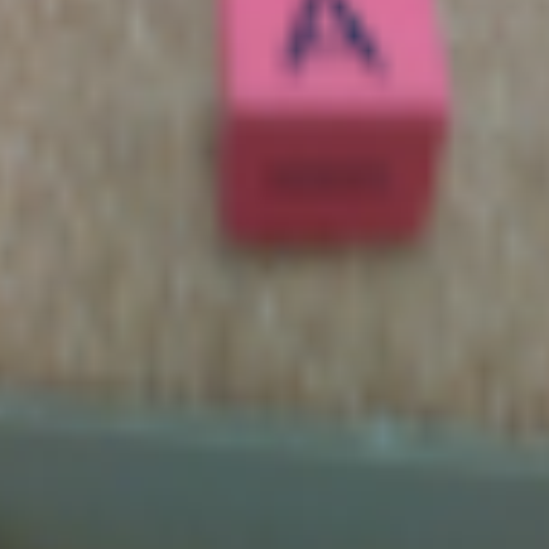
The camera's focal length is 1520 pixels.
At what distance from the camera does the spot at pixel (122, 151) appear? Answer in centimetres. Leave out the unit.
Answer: 27.2
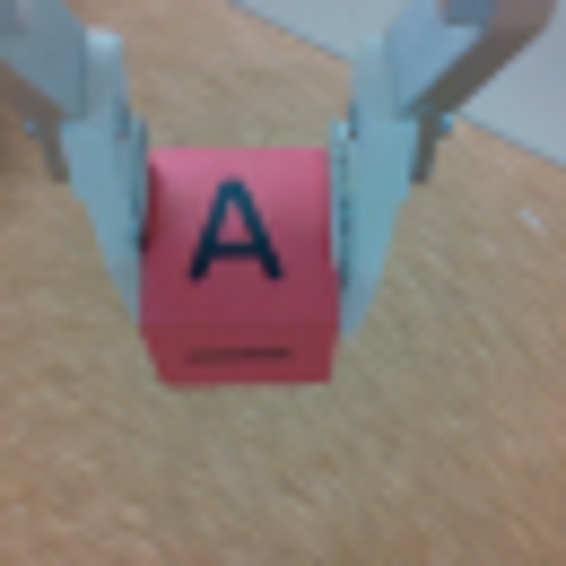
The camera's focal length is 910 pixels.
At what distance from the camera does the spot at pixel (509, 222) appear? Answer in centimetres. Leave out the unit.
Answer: 43.6
